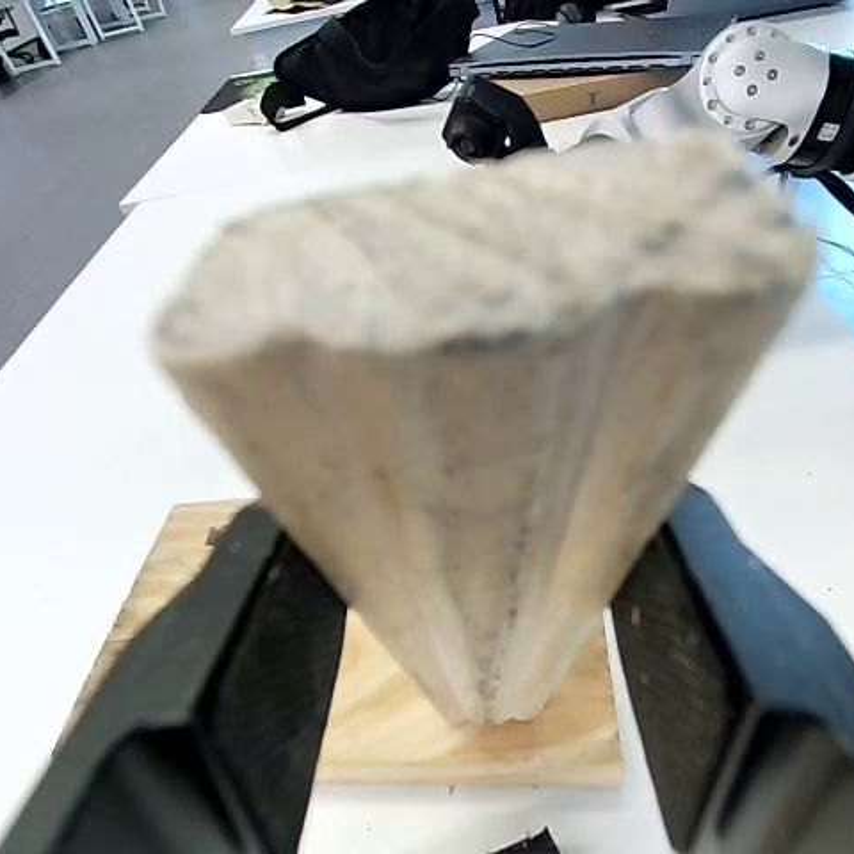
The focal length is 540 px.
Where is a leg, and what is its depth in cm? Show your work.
Location: (490, 443)
Edge pixels: (296, 540), (746, 160)
Apparent size = √((746 - 296)² + (540 - 160)²) = 589 px
True size ≈ 6.0 cm
Distance from the camera = focal length · true size / apparent size = 540 · 6.0 / 589 = 5.5 cm
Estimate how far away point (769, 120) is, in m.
0.305
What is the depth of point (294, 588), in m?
0.066
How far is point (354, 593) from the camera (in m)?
0.074
